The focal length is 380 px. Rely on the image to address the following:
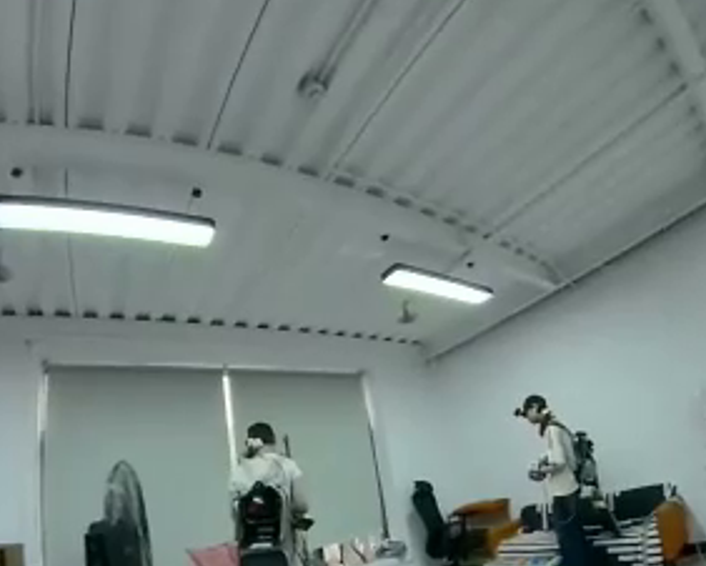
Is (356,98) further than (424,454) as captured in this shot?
No

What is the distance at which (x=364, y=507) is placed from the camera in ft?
11.642

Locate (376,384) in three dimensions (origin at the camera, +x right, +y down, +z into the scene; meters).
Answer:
(0.296, 1.163, 4.339)

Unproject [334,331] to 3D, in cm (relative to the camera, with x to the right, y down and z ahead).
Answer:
(-20.3, 53.1, 420.6)

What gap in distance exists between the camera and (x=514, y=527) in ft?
10.417

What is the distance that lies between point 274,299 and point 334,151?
1579mm

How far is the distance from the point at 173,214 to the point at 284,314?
6.288 feet

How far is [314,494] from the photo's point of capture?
334.0 cm

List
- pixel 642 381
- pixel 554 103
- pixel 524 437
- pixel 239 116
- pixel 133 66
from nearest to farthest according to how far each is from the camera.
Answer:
pixel 133 66 < pixel 239 116 < pixel 554 103 < pixel 642 381 < pixel 524 437

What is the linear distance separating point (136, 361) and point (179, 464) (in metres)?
1.028

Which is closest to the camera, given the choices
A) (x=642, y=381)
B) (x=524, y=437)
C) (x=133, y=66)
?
(x=133, y=66)

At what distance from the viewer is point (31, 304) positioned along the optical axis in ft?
8.076

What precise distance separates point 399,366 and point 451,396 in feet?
2.496

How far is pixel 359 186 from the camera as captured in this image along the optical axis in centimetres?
246.5

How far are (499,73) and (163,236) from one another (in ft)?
6.265

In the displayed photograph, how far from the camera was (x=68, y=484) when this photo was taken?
222.8 centimetres

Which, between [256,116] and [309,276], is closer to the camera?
[256,116]

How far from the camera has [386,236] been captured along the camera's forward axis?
2948 millimetres

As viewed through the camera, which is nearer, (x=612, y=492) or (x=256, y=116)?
(x=256, y=116)

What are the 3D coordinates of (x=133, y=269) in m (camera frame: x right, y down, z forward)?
(-1.570, -0.173, 2.544)

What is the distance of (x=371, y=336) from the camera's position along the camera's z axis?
4537 mm

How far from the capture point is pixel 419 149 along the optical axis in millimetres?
2300

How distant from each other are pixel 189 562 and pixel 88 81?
132.77 inches
